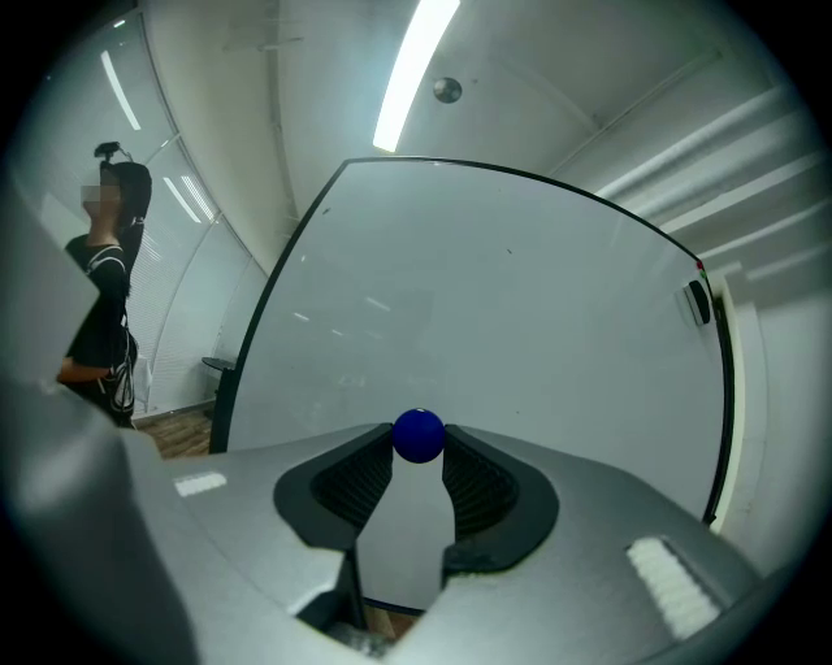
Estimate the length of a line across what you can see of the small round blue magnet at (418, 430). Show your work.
True size: about 2.8 cm
Edges: (418, 409), (418, 463)
Size in pixels = 463 - 409 = 54 px
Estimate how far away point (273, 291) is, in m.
0.311
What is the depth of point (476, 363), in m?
0.254
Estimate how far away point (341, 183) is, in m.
0.385
